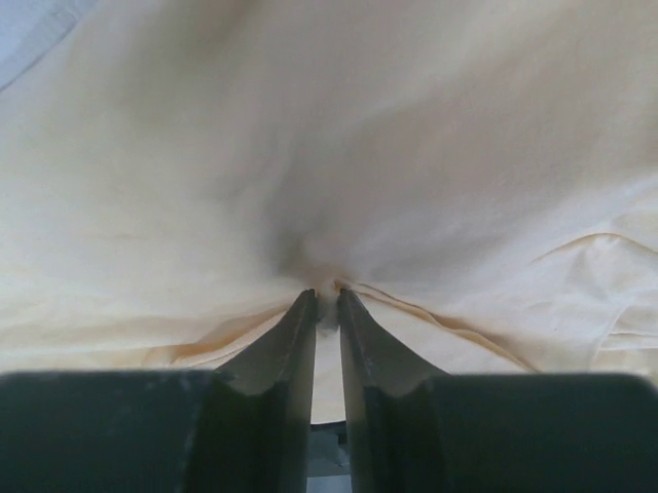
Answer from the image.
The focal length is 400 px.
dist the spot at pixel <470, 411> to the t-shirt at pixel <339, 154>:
3.6 inches
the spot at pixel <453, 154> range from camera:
4.2 inches
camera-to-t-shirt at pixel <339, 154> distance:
4.4 inches
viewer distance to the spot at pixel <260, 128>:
4.2 inches
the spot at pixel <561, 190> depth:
4.3 inches
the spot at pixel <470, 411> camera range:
1.2 inches
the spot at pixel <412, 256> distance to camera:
5.3 inches
